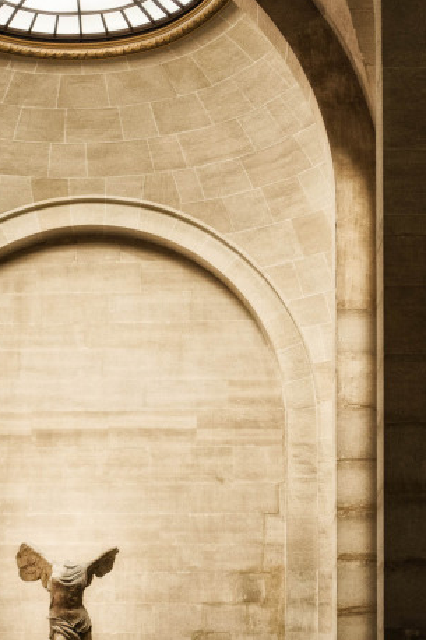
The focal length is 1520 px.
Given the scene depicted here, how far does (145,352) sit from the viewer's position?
792 inches

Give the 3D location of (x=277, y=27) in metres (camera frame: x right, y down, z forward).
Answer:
(0.61, -2.77, 14.34)

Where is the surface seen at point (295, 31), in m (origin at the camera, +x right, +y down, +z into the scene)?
(0.78, -2.73, 14.35)

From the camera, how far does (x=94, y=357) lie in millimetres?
20148

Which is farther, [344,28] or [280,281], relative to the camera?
[280,281]

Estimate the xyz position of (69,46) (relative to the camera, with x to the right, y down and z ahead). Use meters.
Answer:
(-1.89, -3.59, 19.91)

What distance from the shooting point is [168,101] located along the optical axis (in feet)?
65.2

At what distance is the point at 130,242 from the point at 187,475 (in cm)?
320

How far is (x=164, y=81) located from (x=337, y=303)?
6498 millimetres

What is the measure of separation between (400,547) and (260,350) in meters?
10.7

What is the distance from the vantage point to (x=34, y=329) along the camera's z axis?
20.2m

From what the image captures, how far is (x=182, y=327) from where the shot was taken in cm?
2016

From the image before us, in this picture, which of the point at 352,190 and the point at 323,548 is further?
the point at 323,548

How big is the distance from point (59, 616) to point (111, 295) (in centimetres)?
484

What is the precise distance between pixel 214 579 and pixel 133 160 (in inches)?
217

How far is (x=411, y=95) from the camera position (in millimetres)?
9741

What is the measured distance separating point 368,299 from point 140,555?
6562mm

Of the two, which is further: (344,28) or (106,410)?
(106,410)

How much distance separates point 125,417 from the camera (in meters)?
19.9

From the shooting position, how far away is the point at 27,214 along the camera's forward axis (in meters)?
20.0

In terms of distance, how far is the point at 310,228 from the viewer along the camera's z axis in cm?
1940
